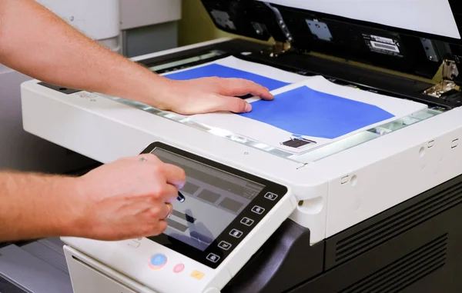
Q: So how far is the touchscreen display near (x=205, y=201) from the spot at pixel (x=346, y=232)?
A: 18 cm
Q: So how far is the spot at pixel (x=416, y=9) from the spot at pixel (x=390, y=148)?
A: 23 cm
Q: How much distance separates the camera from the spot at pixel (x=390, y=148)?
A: 132 cm
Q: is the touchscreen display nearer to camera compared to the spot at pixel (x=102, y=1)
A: yes
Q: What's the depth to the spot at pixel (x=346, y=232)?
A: 128 cm
